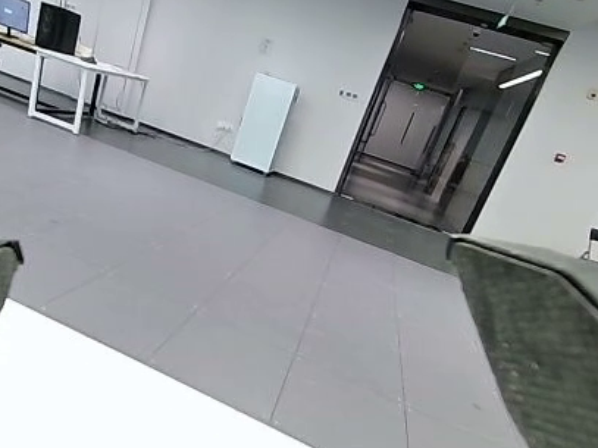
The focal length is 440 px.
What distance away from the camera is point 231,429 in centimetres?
41.7

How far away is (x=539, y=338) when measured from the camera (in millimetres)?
78

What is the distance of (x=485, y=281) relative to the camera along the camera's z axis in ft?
0.298

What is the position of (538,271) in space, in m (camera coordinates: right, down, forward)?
(0.040, 0.008, 0.078)

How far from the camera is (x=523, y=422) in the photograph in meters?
0.083

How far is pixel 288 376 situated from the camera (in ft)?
5.097

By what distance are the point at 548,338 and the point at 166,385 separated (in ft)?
1.416

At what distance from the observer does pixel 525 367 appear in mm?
82

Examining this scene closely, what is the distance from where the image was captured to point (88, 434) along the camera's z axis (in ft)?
1.183

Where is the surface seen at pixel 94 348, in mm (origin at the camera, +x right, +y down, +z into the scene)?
(-217, 133, 453)

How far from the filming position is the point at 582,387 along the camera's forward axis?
2.80 inches

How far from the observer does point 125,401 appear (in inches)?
15.88

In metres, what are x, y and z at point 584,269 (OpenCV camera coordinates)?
(0.045, 0.007, 0.075)

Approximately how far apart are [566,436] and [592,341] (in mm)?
18
